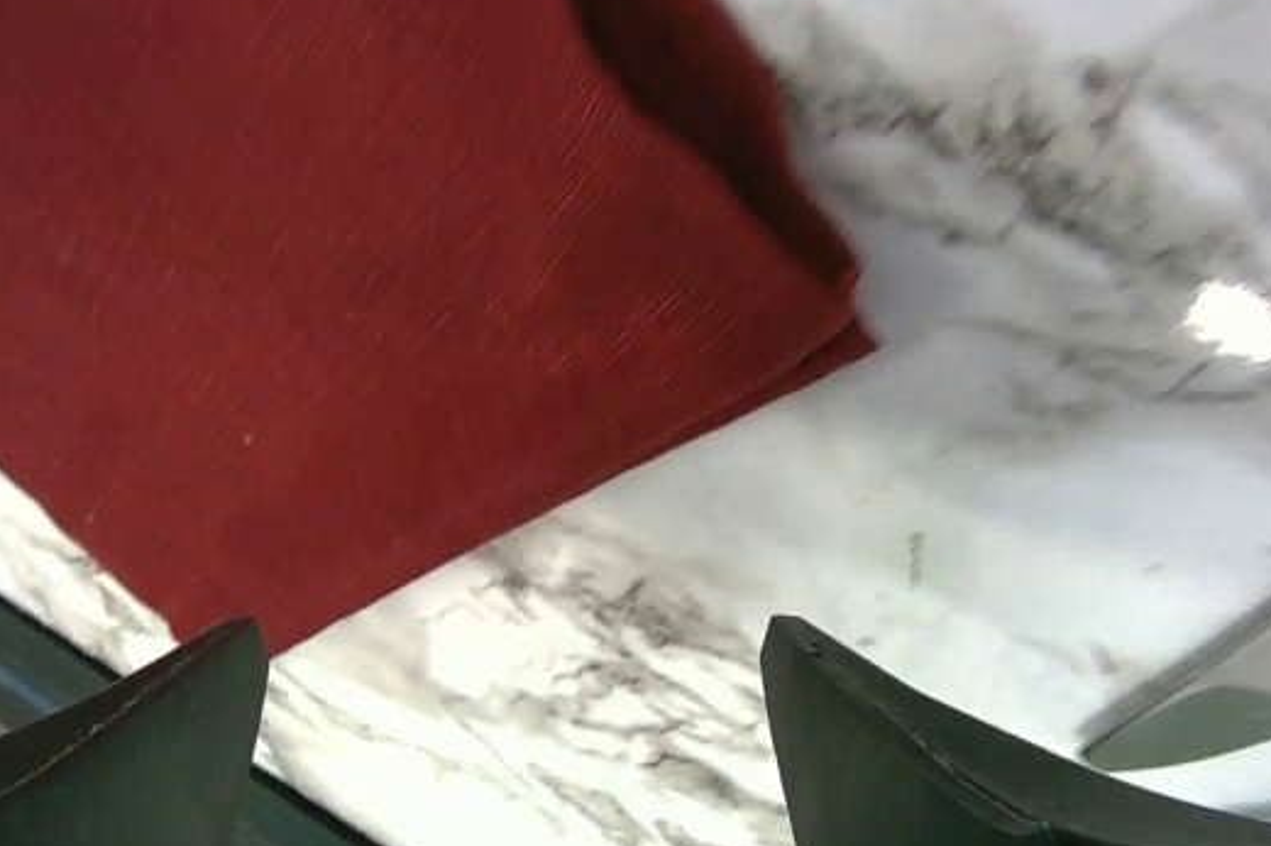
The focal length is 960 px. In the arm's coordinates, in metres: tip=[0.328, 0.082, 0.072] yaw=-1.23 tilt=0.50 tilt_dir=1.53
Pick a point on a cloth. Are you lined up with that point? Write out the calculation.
Cloth: pixel (311, 250)
Where the gripper would land: (645, 452)
Offset right in the picture ≈ -0.073 m
Offset up in the picture ≈ 0.029 m
Picture right, in the arm's axes = (cos(yaw), sin(yaw)) = (cos(-1.23), sin(-1.23)) = (0.334, -0.942)
Picture up, in the arm's axes = (-sin(yaw), cos(yaw)) = (0.942, 0.334)
Move = offset right · picture right + offset up · picture up = -0.073 · (0.334, -0.942) + 0.029 · (0.942, 0.334) = (0.003, 0.078) m
Target = tip + move = (0.328, 0.082) + (0.003, 0.078) = (0.331, 0.160) m
Length of the move = √(0.003² + 0.078²) = 0.078 m
Lined up (within 0.02 m)? 0.078 ≥ 0.02, so no
